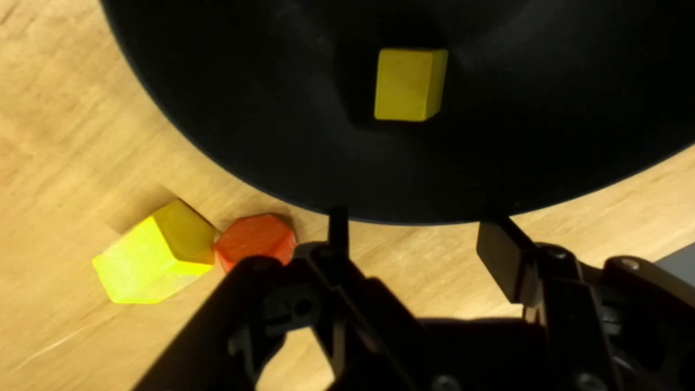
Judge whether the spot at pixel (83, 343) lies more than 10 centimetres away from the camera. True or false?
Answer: True
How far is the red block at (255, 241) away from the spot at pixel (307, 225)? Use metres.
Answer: 0.036 metres
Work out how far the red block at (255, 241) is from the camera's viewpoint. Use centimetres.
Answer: 19.8 centimetres
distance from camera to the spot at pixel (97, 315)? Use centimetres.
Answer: 24.4 centimetres
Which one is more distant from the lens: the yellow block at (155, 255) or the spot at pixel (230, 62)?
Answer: The yellow block at (155, 255)
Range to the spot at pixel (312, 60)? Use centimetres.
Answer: 16.4 centimetres
